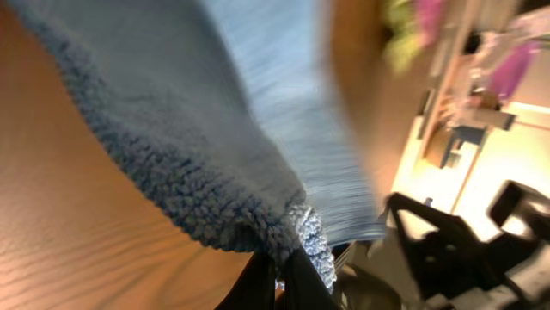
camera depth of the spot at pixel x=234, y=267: 30 cm
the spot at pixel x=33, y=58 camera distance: 12 cm
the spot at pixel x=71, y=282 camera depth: 17 cm
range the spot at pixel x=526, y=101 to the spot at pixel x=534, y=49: 148 cm
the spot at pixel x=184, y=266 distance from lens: 24 cm
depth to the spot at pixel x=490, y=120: 146 cm
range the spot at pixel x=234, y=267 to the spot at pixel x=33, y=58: 25 cm
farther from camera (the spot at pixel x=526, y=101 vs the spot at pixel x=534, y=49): The spot at pixel x=526, y=101
